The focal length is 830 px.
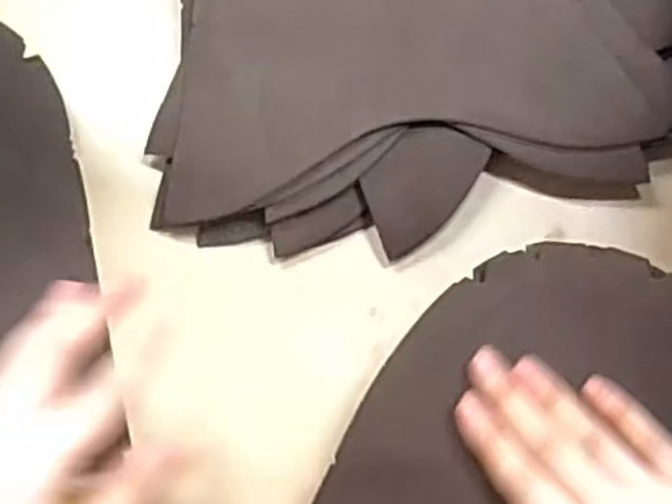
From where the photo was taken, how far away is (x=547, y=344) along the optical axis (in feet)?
1.256

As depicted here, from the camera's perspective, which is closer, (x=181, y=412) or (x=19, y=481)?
(x=19, y=481)

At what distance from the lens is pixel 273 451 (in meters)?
0.400

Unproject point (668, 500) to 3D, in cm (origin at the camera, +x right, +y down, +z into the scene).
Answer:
(13.9, 10.2, 34.6)

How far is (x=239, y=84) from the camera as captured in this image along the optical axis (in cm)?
43.5

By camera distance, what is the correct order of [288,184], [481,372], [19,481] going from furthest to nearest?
[288,184]
[481,372]
[19,481]

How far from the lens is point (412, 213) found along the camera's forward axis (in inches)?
16.66

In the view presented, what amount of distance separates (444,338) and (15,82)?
259 millimetres

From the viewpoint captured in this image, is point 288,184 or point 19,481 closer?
point 19,481

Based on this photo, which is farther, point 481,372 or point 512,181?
point 512,181

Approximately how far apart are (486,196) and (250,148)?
0.127 metres

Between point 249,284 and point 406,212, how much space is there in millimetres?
87

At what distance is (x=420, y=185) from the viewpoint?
1.379 ft

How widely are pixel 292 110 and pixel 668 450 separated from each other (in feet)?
0.793

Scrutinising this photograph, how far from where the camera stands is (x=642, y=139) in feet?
1.382

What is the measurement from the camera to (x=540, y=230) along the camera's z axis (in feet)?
1.403

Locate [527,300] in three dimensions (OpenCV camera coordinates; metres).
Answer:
(0.091, 0.023, 0.391)

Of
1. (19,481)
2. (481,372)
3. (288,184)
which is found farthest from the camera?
(288,184)

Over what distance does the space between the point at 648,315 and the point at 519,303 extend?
6.1 cm

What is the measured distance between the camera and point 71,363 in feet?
1.098

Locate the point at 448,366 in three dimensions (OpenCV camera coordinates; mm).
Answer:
(53, 51, 383)

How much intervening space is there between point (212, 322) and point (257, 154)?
87mm

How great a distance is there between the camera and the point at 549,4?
0.446m
